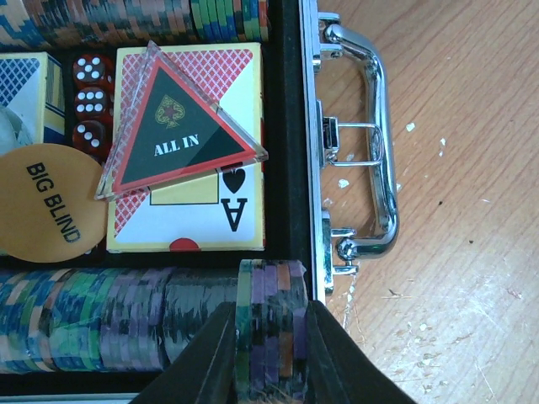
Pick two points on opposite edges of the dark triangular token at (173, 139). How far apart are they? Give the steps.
Physical span ≈ 5.0 cm
Endpoints: (120, 193), (209, 105)
Span in the image = √((209 - 120)² + (193 - 105)²) = 125 px
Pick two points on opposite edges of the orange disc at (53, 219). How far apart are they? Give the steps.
Physical span ≈ 4.8 cm
Endpoints: (53, 144), (53, 261)
Span in the image = 261 - 144 = 117 px
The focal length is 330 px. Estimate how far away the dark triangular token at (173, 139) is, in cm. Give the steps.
Distance from the camera = focal length × physical span / span in the image = 330 × 5.0 / 125 = 13.2 cm
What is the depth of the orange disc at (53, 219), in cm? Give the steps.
Distance from the camera = focal length × physical span / span in the image = 330 × 4.8 / 117 = 13.5 cm
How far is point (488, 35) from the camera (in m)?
0.169
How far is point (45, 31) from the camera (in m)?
0.144
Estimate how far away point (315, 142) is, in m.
0.131
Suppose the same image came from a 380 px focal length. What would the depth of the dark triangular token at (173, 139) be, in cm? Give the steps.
Distance from the camera = focal length × physical span / span in the image = 380 × 5.0 / 125 = 15.2 cm
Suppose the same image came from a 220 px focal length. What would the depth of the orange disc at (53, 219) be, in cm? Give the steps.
Distance from the camera = focal length × physical span / span in the image = 220 × 4.8 / 117 = 9.0 cm
